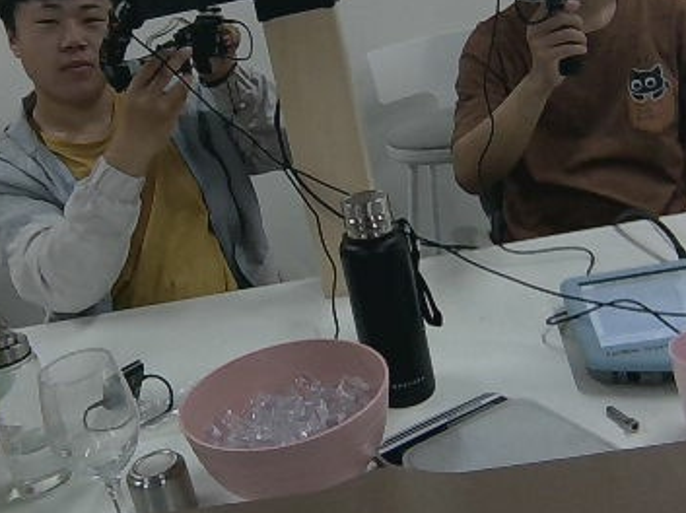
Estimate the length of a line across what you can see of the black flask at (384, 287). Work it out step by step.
Actual span ~ 22.0 cm
Edges: (351, 197), (425, 397)
Span in pixels = sqrt((425 - 351)**2 + (397 - 197)**2) = 213 px
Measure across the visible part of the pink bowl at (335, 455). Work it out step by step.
Actual span ~ 18.8 cm
Edges: (184, 431), (386, 406)
Span in pixels = sqrt((386 - 184)**2 + (431 - 406)**2) = 204 px
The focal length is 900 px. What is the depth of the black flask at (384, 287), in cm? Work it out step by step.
Distance from the camera = focal length * actual span / span in pixels = 900 * 22.0 / 213 = 93.0 cm
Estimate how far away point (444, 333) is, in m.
1.081
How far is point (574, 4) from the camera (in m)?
1.212
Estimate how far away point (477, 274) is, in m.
1.220
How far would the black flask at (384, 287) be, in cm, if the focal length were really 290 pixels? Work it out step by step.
Distance from the camera = focal length * actual span / span in pixels = 290 * 22.0 / 213 = 30.0 cm
